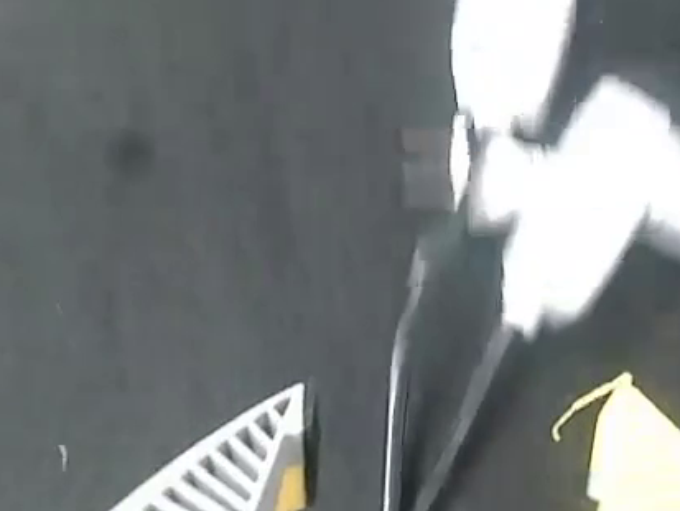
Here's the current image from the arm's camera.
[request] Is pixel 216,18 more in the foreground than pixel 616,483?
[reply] No.
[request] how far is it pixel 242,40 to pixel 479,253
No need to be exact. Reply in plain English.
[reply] Best guess: 13 cm.
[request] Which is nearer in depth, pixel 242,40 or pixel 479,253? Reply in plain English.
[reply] It's pixel 479,253.
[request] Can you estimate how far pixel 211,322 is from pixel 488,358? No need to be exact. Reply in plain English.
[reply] They're about 9 cm apart.
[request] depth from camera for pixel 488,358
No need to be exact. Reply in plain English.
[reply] It's 22 cm away.
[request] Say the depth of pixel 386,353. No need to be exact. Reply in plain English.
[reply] Looks like 22 cm.
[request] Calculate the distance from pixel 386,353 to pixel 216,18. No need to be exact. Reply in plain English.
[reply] About 16 cm.
